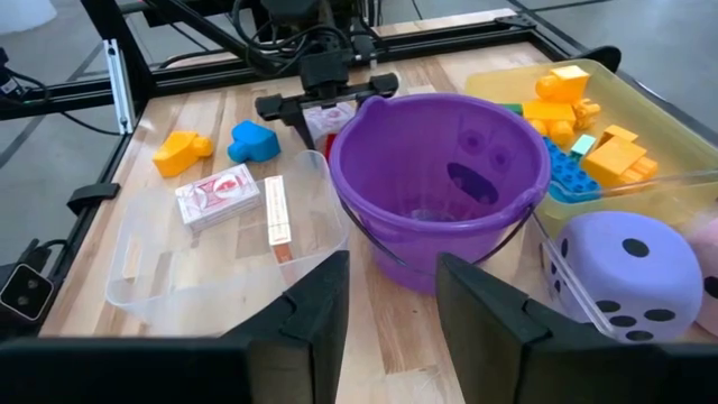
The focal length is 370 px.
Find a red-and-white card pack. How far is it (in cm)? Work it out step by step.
Pixel: (220, 195)
Edges: (181, 212), (255, 183)
Apparent size = √((255 - 181)² + (212 - 183)²) = 79 px
Real size ≈ 9.1 cm
Distance = focal length · real size / apparent size = 370 · 9.1 / 79 = 42.6 cm
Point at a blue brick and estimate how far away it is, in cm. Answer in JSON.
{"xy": [569, 175], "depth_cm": 37.7}
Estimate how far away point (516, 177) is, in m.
0.305
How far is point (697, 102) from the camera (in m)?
1.946
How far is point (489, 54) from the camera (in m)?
0.681
